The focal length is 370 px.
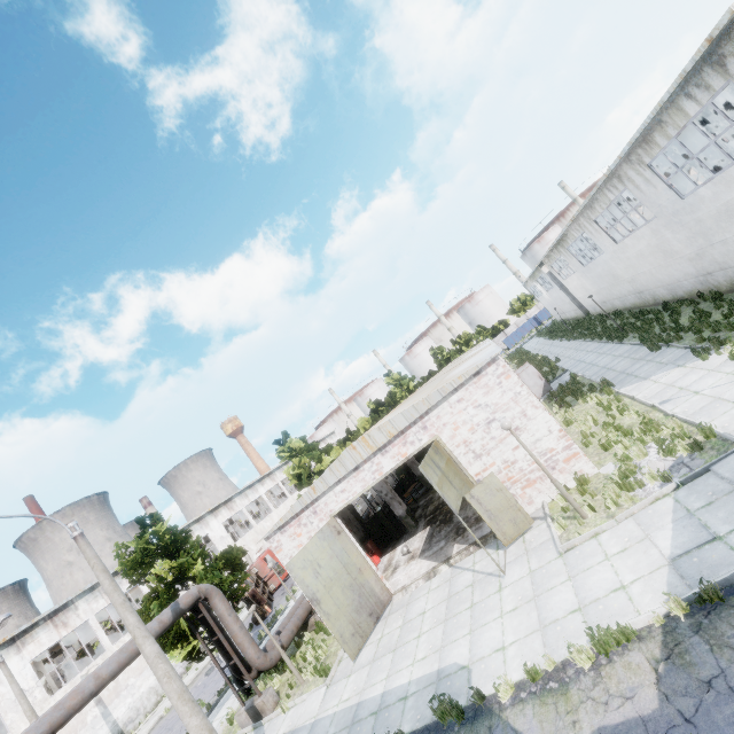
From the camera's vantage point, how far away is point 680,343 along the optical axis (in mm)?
16359

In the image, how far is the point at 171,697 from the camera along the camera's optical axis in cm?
925

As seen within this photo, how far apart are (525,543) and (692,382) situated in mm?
8132

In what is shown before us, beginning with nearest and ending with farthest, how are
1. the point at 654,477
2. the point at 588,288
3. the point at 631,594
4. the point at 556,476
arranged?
the point at 631,594, the point at 654,477, the point at 556,476, the point at 588,288

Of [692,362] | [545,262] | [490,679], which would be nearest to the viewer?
[490,679]

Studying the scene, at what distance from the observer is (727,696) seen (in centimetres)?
493

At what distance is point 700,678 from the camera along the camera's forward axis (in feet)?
17.5

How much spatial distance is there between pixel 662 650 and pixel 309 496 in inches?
458

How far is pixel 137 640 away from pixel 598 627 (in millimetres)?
10809

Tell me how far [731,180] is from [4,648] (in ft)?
144

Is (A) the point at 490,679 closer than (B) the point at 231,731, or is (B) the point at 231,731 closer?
(A) the point at 490,679

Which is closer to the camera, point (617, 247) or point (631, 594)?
point (631, 594)

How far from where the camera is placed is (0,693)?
21.7m

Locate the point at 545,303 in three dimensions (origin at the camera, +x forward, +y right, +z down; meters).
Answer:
(54.91, 26.68, -9.52)

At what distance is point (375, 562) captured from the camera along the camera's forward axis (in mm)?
19031

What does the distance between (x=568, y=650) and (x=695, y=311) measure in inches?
711

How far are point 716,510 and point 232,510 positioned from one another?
44046 mm

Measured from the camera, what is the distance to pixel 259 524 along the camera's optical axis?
4428 centimetres

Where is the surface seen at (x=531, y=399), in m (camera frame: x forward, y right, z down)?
(12.46, 5.59, 1.11)

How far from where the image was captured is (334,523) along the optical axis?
14.9 meters

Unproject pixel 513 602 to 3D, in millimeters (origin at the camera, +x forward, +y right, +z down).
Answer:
(9508, 3788, 6106)

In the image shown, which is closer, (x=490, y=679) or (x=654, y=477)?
(x=490, y=679)

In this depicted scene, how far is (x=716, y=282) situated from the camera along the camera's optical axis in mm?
17609
